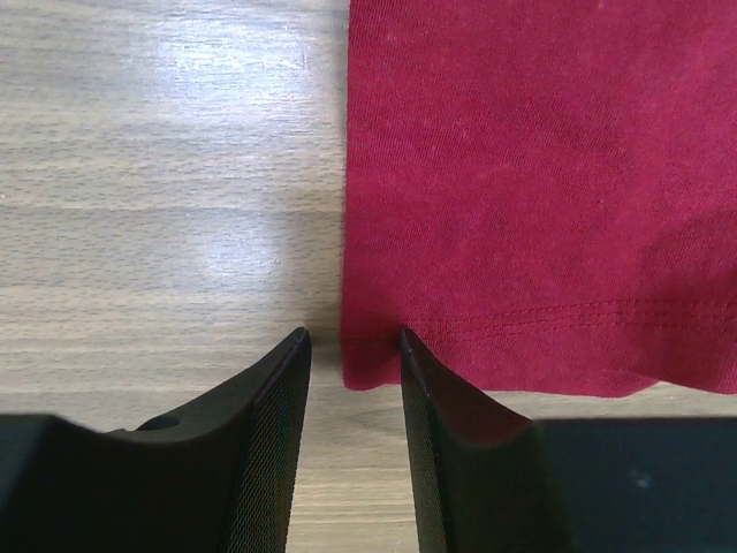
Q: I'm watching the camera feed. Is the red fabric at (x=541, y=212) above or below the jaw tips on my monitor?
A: In the picture, the red fabric at (x=541, y=212) is above the jaw tips.
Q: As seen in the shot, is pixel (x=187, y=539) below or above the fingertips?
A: In the shot, pixel (x=187, y=539) is below the fingertips.
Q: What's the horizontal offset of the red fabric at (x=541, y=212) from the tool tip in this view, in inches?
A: To line the gripper up with the red fabric, it needs to move 2.2 inches right.
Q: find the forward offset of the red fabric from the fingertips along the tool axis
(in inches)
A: The remaining forward travel before the fingers are even with the red fabric is 0.8 inches.
